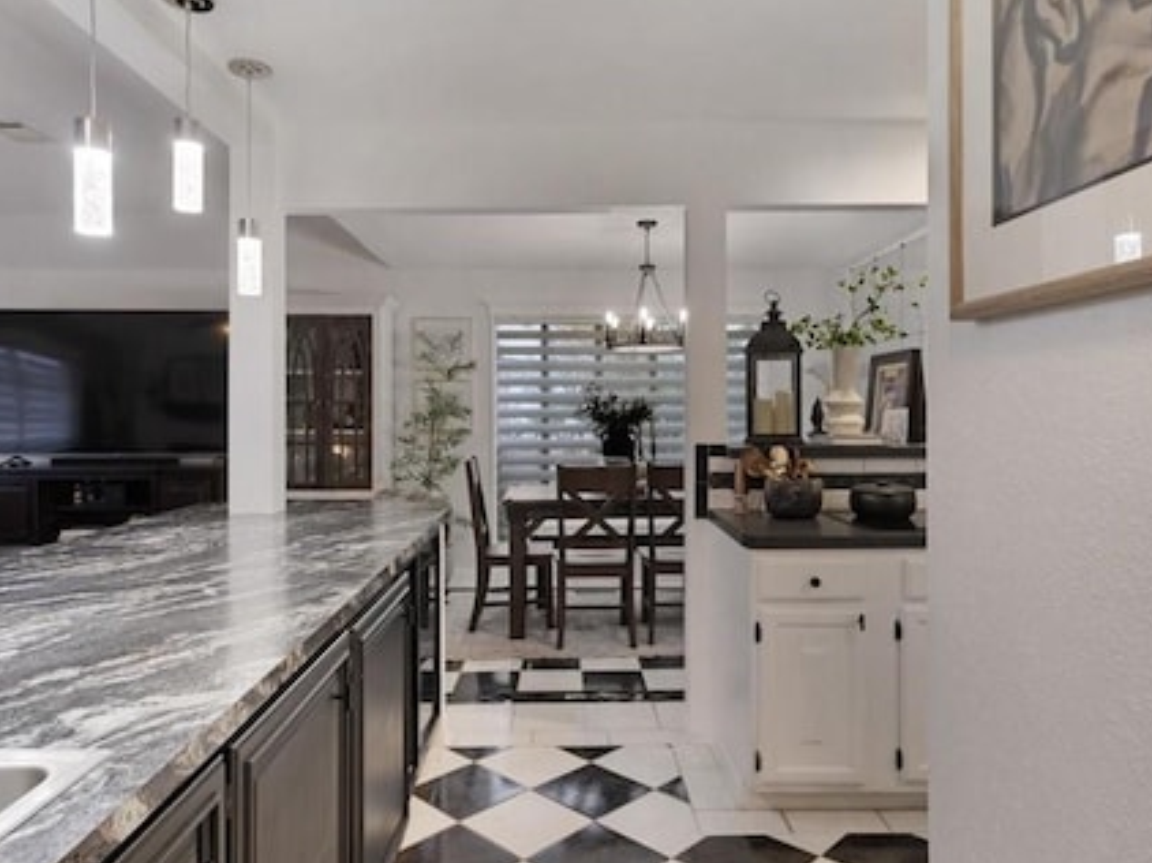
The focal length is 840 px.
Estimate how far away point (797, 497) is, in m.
3.049
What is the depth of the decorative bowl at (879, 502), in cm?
287.7
